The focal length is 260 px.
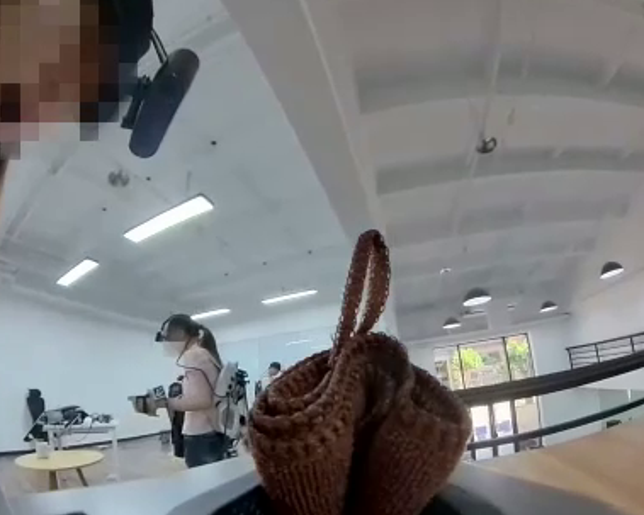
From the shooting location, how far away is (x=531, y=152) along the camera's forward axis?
10.806 feet

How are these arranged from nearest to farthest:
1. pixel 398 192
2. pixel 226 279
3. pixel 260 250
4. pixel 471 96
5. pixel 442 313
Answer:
1. pixel 471 96
2. pixel 398 192
3. pixel 260 250
4. pixel 226 279
5. pixel 442 313

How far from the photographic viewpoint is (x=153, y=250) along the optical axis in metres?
4.943

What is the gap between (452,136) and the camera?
3.233 meters

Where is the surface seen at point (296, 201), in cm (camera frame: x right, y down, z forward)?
(-41.7, -92.5, 431.3)

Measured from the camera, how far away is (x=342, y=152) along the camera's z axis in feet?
4.218

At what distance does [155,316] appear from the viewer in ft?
22.678

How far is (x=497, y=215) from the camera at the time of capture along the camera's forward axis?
15.680 ft

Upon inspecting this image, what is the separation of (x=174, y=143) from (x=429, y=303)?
25.784ft

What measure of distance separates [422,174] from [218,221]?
348.5cm

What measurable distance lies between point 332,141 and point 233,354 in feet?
26.012

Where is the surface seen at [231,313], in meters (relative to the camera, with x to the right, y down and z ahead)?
(-2.903, 1.714, 7.899)

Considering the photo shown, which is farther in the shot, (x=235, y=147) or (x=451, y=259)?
(x=451, y=259)

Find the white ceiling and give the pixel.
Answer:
[554,53]

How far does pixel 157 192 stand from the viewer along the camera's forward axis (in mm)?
3472

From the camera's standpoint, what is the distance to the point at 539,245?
17.955ft

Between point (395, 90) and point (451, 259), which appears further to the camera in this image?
point (451, 259)

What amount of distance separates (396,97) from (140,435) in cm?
916.1
